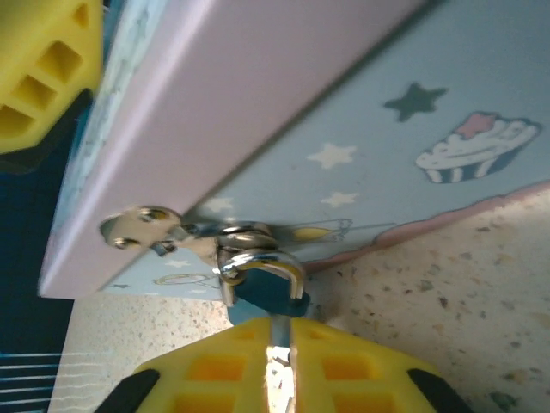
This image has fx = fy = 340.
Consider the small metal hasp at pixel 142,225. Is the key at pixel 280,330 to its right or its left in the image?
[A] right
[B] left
[A] right
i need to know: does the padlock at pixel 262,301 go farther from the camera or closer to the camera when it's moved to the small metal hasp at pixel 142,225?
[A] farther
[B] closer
[B] closer
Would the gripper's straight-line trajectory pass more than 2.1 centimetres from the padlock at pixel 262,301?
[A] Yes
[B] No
[B] No
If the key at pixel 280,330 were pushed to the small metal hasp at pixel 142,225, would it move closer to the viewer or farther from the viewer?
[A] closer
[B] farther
[A] closer
